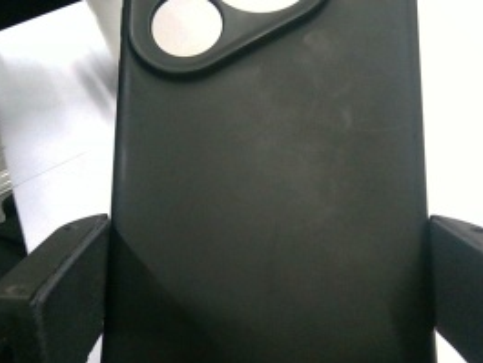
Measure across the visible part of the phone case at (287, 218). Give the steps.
Actual size: about 6.6 cm
Endpoints: (112, 218), (427, 218)
Size in pixels = 427 - 112 = 315 px
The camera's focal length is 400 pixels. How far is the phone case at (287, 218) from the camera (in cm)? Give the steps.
Depth = focal length * actual size / size in pixels = 400 * 6.6 / 315 = 8.4 cm
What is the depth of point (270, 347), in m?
0.078
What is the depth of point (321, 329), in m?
0.078
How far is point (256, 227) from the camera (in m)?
0.081
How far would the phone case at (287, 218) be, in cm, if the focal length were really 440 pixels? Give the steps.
Depth = focal length * actual size / size in pixels = 440 * 6.6 / 315 = 9.2 cm
